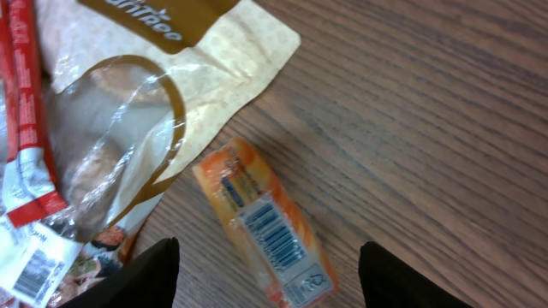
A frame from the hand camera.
Q1. Estimate how much forward motion is left before the fingertips draw even with the orange packet. No need to be exact.
A1. about 16 millimeters

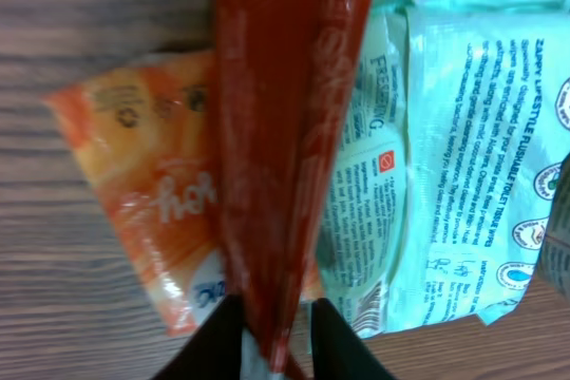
Q2. Estimate how much forward motion is left before the fingertips draw even with the orange packet at (137, 131). No need to be exact.
A2. about 5 millimeters

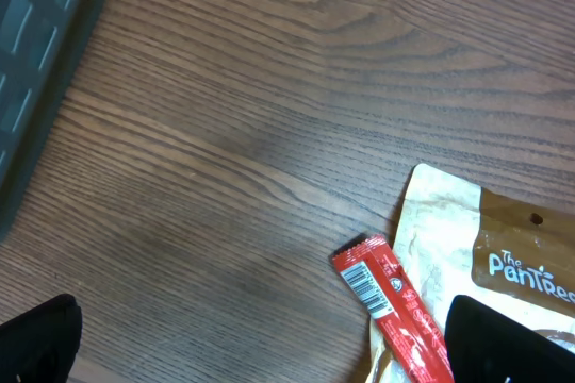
Q3. Estimate how much forward motion is left before the fingertips draw even with the red stick pack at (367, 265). No need to be exact.
A3. about 95 millimeters

